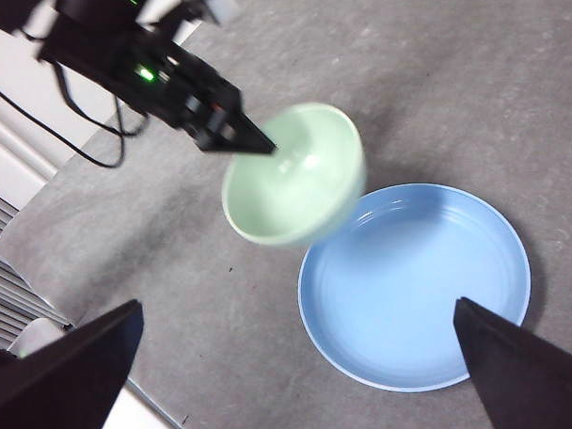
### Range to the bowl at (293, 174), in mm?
443

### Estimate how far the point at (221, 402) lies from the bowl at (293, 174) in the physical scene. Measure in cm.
23.1

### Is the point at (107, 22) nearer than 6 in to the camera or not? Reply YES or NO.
NO.

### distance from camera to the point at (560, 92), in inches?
17.4

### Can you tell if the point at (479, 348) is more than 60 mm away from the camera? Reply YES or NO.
YES.

